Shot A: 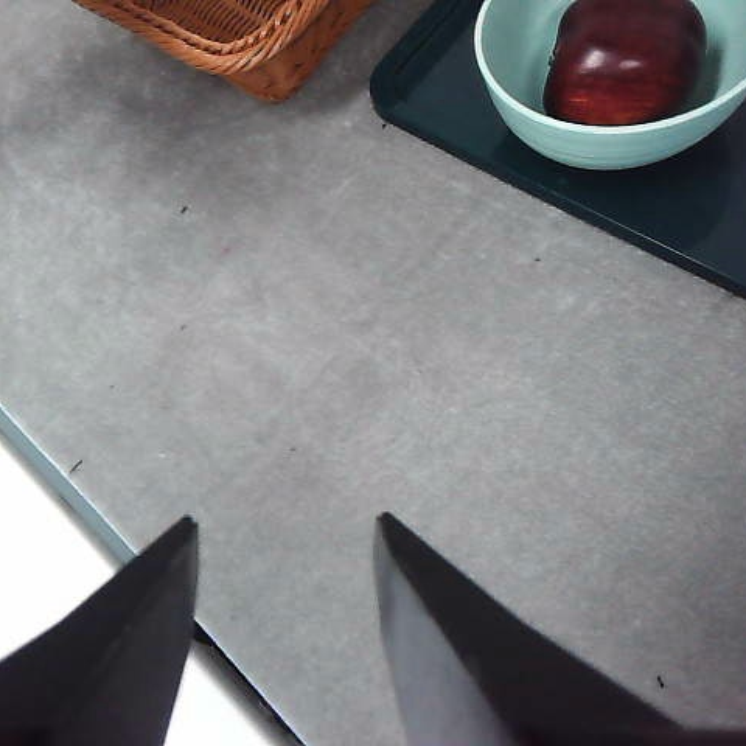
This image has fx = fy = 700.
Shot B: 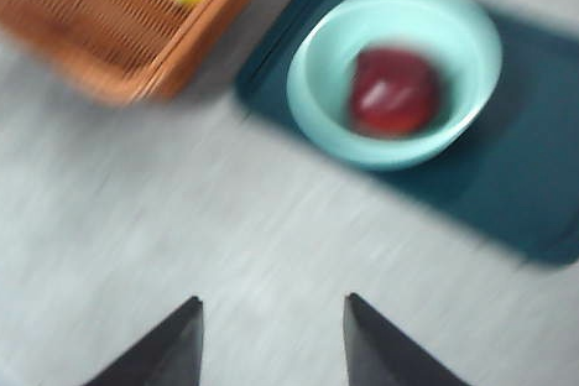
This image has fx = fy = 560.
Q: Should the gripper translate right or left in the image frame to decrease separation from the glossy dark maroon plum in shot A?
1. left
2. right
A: 2. right
